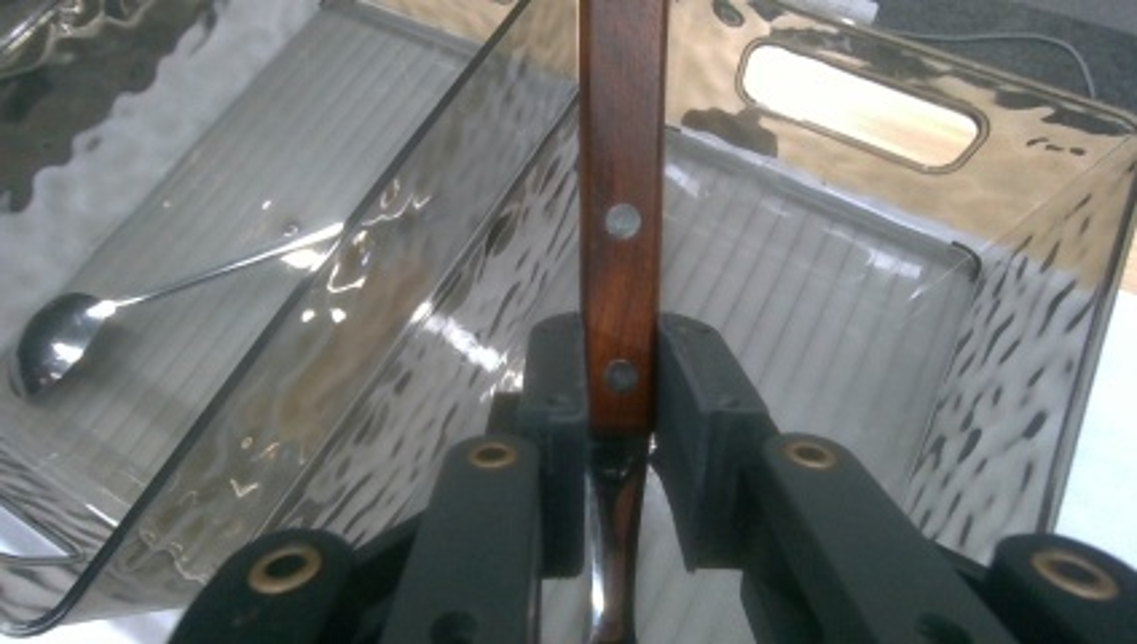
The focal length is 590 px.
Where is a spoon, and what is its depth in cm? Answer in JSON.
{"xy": [65, 326], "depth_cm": 22.8}
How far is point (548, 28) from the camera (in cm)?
21.4
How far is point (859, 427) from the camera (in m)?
0.21
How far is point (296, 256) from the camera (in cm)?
24.7
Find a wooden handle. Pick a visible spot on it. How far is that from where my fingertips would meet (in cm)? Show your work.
Where the fingertips would meet: pixel (614, 356), depth ≈ 11.2 cm
Wooden handle: pixel (620, 103), depth ≈ 8.3 cm
Forward = object depth - fingertip depth = 8.3 - 11.2 = -2.9 cm
Right of the fingertips ≈ -0.1 cm
Down from the fingertips ≈ -3.8 cm
Total distance = √(forward² + right² + down²) = √((-2.9)² + (-0.1)² + (-3.8)²) = 4.8 cm
